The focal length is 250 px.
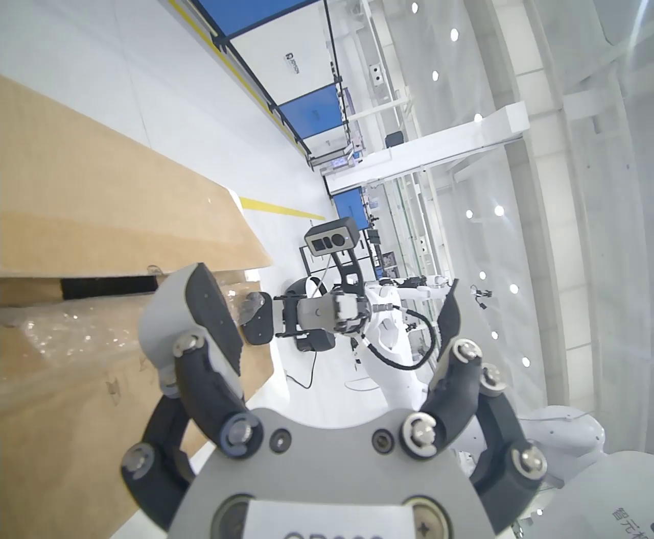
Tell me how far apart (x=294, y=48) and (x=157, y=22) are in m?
1.592

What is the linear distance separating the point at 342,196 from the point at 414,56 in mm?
4594

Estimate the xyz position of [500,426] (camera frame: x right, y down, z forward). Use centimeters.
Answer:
(5.1, 4.8, 7.1)

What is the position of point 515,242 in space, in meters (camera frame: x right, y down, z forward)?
(4.758, -0.704, 6.247)

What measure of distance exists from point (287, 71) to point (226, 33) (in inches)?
35.59

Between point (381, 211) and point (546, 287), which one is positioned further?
point (381, 211)

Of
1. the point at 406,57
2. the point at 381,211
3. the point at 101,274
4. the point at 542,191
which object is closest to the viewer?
the point at 101,274

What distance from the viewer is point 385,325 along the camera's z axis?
39.9 centimetres

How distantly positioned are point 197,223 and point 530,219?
303.05 inches

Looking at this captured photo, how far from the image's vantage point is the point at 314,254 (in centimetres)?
33.1

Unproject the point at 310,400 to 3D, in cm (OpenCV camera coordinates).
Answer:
(-21.9, 127.2, 234.3)

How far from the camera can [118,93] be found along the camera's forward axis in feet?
3.470

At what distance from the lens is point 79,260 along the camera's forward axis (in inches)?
4.19

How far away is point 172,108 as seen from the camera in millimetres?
1441

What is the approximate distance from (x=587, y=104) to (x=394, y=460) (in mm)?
7388

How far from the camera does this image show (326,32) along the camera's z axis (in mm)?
2466

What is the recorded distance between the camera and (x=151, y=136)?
1220 millimetres

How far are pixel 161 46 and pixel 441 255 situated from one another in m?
8.584

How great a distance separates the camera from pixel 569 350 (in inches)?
215.34

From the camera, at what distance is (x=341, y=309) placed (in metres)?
0.263

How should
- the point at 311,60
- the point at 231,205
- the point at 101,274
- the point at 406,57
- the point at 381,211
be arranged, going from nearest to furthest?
1. the point at 101,274
2. the point at 231,205
3. the point at 311,60
4. the point at 406,57
5. the point at 381,211

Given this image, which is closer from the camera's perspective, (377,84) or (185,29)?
(185,29)

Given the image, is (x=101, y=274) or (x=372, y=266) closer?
(x=101, y=274)
